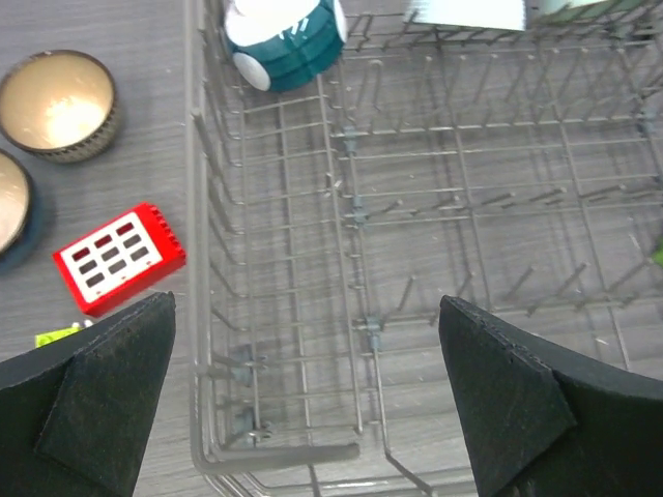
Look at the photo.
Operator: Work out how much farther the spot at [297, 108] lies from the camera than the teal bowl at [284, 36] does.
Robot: The spot at [297, 108] is 11.2 cm farther back.
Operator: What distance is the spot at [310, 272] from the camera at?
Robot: Approximately 43.2 cm.
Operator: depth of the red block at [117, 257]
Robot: Roughly 39.1 cm from the viewpoint.
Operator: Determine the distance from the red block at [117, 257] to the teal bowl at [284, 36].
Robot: Somewhere around 24.0 cm.
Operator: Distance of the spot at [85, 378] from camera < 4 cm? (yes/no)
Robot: No.
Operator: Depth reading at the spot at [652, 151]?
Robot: Around 49.4 cm.
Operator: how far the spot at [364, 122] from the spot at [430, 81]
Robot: Roughly 9.4 cm.
